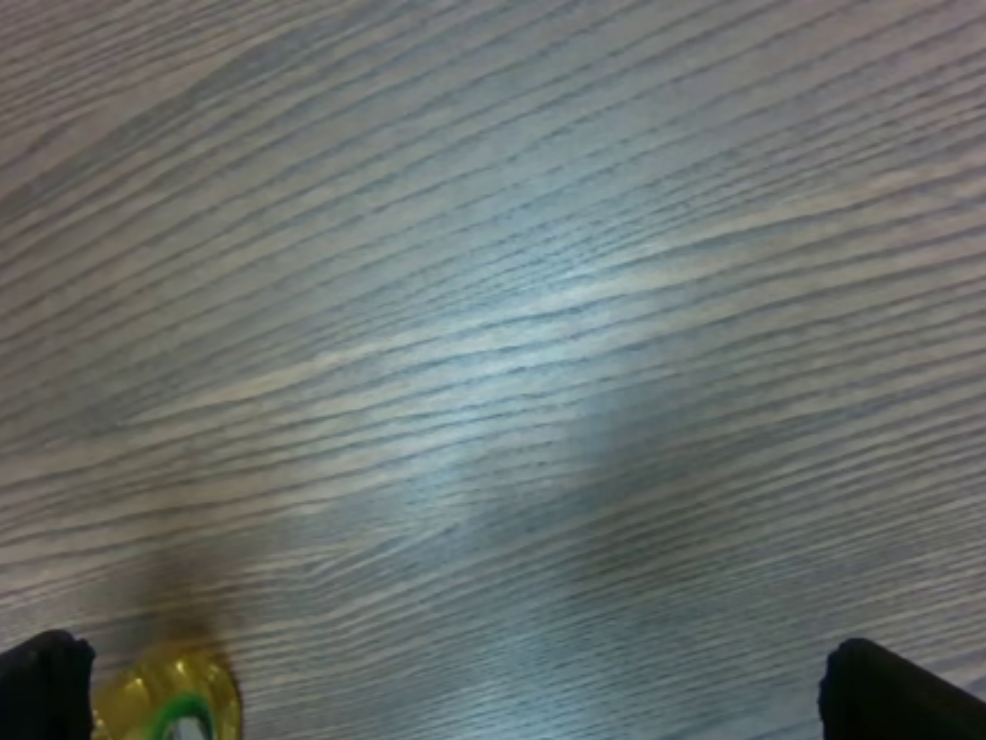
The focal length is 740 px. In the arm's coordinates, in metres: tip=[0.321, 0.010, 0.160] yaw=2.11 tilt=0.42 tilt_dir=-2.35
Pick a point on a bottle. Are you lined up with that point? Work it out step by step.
Bottle: at (166, 709)
Where the gripper would land: (528, 492)
Error right in the image ~ -0.118 m
Error up in the image ~ -0.069 m
Image right, in the arm's axes = (cos(yaw), sin(yaw)) = (cos(2.11), sin(2.11)) = (-0.513, 0.858)
Image up, in the arm's axes = (-sin(yaw), cos(yaw)) = (-0.858, -0.513)
Move = error right * image right + error up * image up = -0.118 * (-0.513, 0.858) + (-0.069) * (-0.858, -0.513) = (0.120, -0.066) m
New position = tip + move = (0.321, 0.010) + (0.120, -0.066) = (0.441, -0.056) m
Length of the move = sqrt(0.120**2 + (-0.066)**2) = 0.137 m
Lined up (within 0.02 m)? 0.137 >= 0.02, so no
